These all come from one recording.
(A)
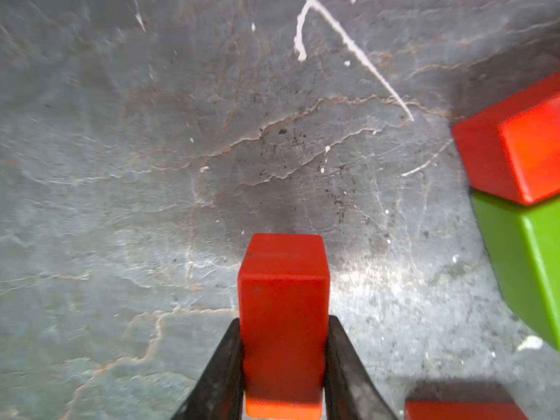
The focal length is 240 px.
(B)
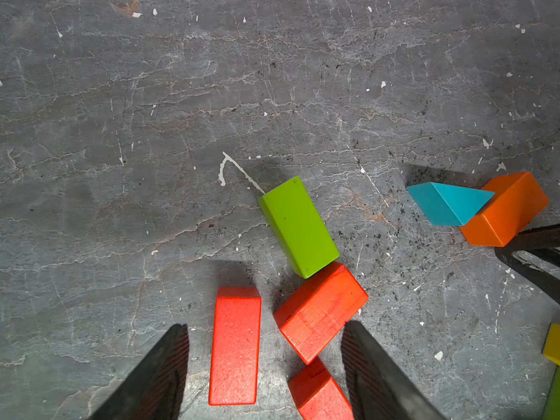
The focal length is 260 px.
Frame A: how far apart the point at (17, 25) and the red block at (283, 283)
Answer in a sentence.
Taking depth into account, the point at (17, 25) and the red block at (283, 283) are 17.2cm apart.
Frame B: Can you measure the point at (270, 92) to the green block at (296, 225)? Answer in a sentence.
A string stretched from the point at (270, 92) to the green block at (296, 225) would measure 10.8cm.
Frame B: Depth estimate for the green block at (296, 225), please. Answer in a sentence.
The distance between the lens and the green block at (296, 225) is 18.0cm.
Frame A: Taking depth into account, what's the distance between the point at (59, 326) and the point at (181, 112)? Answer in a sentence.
The Euclidean distance from the point at (59, 326) to the point at (181, 112) measures 15.9cm.
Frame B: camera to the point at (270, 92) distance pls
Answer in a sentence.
The distance between the camera and the point at (270, 92) comes out to 21.2cm.
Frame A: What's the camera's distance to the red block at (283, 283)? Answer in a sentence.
From the lens, the red block at (283, 283) is about 7.6cm away.
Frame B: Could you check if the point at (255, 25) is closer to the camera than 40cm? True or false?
True
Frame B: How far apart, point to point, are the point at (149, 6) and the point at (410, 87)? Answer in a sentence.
Going straight from the point at (149, 6) to the point at (410, 87) covers 23.3cm.
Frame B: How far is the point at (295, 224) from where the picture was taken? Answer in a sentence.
The camera is separated from the point at (295, 224) by 17.9cm.
